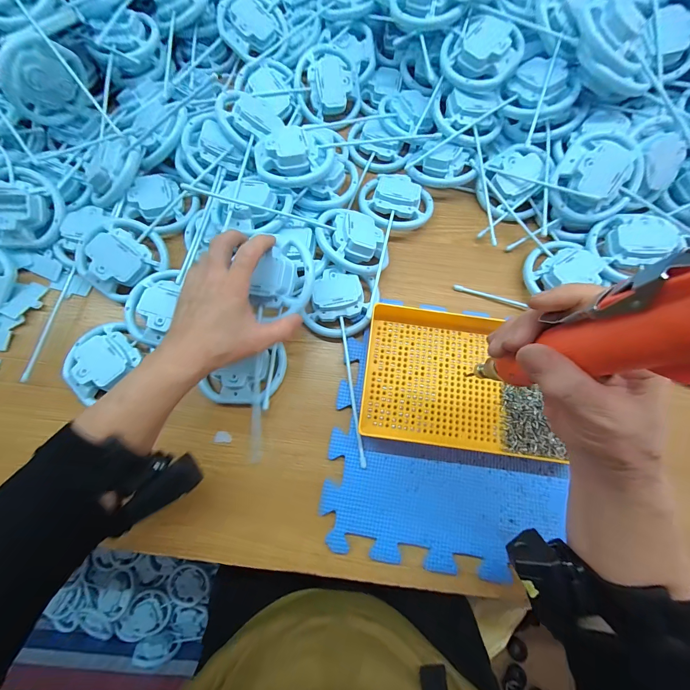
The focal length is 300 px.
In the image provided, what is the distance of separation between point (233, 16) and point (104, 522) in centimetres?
68.7

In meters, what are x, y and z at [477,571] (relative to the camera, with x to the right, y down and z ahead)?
(0.134, 0.229, 0.303)

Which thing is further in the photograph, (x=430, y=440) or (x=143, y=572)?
(x=143, y=572)

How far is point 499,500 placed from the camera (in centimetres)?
32.1

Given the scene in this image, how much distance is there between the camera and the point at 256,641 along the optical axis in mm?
316

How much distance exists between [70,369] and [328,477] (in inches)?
12.66

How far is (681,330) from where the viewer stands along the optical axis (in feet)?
0.377

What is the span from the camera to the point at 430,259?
422 millimetres

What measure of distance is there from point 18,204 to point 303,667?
0.615m

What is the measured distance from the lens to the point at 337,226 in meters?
0.378

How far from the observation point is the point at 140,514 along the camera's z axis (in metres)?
0.255

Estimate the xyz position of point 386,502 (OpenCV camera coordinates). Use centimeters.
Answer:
(4.4, 16.8, 31.9)

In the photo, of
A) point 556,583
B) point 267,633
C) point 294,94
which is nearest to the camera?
point 556,583

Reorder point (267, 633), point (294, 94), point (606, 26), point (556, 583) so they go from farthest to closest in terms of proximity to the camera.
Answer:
point (294, 94) → point (606, 26) → point (267, 633) → point (556, 583)

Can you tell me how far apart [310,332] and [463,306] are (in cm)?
20.2

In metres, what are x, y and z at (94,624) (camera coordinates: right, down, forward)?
(-0.644, 0.719, 0.770)

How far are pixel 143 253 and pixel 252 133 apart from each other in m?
0.218

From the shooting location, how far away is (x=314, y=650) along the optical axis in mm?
293

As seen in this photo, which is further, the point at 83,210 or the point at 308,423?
the point at 83,210

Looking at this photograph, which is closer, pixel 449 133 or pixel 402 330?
pixel 402 330

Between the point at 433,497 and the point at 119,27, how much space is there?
0.761 m

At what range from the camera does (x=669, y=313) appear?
0.117m

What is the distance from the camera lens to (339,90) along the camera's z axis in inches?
18.09
